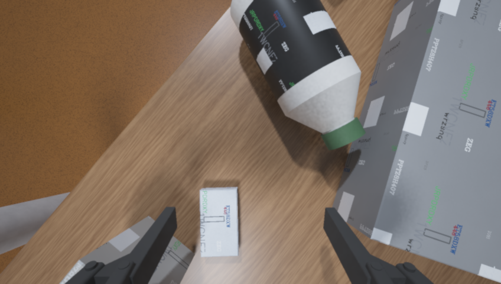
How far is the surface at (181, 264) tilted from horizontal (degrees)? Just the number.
90
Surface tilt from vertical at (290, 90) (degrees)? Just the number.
37
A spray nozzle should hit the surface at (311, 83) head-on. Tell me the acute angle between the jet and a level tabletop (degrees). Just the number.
65
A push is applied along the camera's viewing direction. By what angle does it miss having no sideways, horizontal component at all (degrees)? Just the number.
3
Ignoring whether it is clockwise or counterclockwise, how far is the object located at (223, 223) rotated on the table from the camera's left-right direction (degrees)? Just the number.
88
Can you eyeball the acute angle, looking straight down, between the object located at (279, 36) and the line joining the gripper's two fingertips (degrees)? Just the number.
61
